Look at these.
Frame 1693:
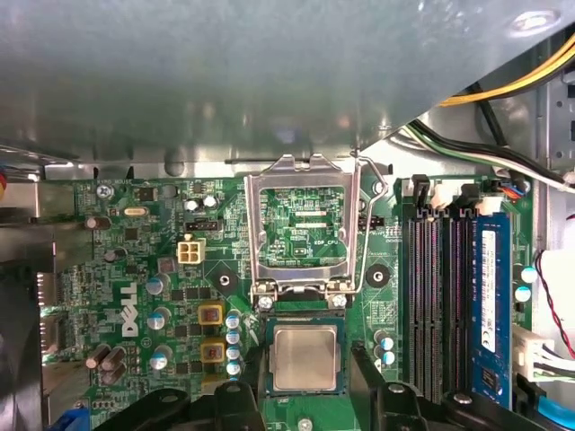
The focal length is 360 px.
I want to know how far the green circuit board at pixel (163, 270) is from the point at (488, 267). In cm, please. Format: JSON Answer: {"value_cm": 14.9}
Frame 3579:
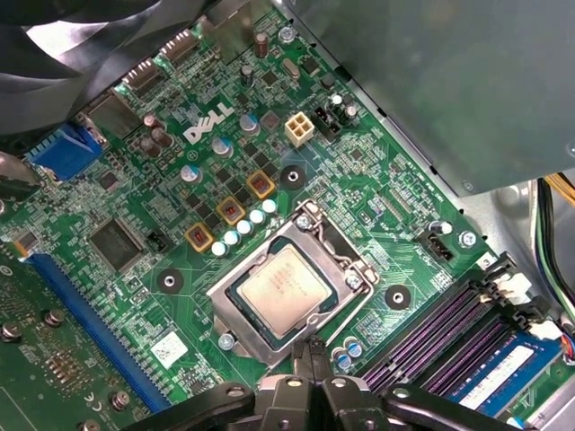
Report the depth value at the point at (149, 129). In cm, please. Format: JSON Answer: {"value_cm": 16.1}
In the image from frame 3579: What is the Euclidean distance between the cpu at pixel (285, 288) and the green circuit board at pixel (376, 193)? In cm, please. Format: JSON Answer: {"value_cm": 6.3}
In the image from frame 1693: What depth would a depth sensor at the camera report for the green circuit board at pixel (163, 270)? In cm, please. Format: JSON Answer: {"value_cm": 16.7}
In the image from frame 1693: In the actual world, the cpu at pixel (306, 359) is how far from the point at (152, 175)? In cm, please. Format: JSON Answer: {"value_cm": 11.7}
